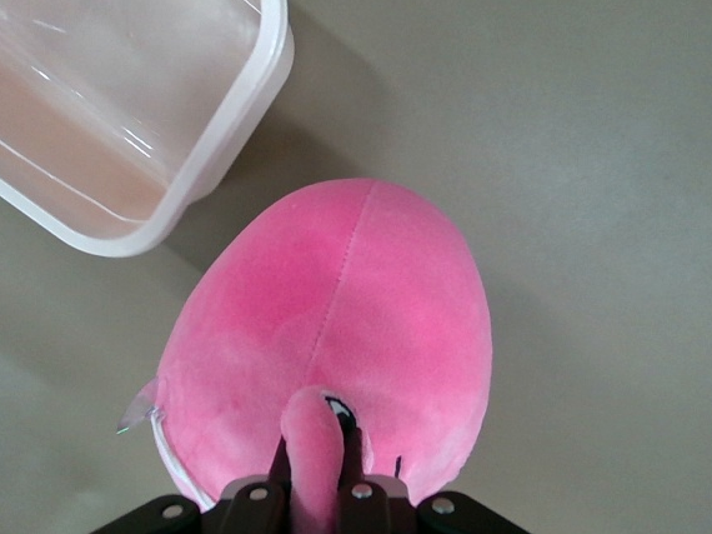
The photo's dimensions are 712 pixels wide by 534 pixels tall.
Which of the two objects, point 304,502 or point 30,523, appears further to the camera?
point 30,523

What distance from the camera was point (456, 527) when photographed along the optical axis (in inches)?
3.96

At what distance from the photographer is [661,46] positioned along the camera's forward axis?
383 mm

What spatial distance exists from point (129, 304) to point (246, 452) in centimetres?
39.5

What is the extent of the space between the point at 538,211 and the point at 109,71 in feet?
1.341

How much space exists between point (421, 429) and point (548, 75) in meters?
0.334

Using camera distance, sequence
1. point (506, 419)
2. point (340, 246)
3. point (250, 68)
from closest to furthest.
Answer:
point (340, 246) < point (250, 68) < point (506, 419)

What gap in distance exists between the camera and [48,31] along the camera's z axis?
0.440 m

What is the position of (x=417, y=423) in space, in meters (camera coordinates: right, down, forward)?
(0.024, 0.061, 0.186)

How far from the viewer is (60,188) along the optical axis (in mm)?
365

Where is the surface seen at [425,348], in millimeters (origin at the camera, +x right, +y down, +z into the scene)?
(28, 33, 193)

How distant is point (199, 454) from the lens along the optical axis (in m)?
0.172

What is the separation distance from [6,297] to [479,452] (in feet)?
1.760

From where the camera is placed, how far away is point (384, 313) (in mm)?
193

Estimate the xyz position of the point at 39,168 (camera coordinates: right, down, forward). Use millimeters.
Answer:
(-244, -76, 369)

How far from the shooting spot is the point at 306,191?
0.751 ft

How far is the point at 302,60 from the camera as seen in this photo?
421 mm

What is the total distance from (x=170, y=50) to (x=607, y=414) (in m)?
0.532

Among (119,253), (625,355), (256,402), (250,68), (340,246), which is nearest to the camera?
(256,402)

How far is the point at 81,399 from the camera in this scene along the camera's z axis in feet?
1.795

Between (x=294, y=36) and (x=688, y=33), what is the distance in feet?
1.035

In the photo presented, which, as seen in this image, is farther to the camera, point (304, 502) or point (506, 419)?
point (506, 419)

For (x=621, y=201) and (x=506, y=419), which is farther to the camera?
(x=506, y=419)
